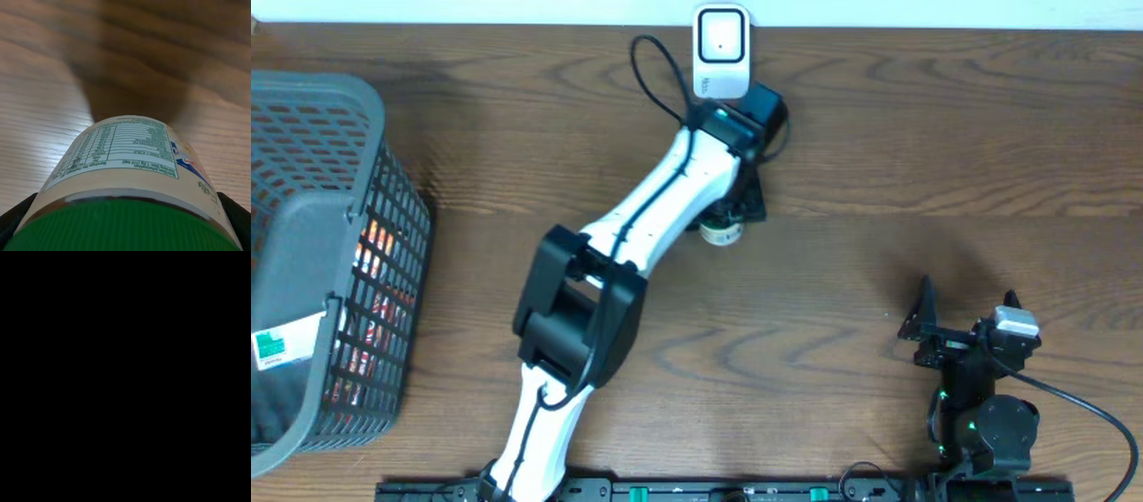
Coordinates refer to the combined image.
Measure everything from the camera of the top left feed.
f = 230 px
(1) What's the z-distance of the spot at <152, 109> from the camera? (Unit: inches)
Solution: 5.6
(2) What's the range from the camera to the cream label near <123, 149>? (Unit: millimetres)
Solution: 77
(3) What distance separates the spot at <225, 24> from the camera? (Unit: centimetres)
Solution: 12.4
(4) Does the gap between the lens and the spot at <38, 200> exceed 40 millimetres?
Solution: Yes.
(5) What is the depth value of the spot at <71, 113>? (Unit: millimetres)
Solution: 143
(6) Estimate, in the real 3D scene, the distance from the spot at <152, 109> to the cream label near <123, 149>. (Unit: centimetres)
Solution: 7.0
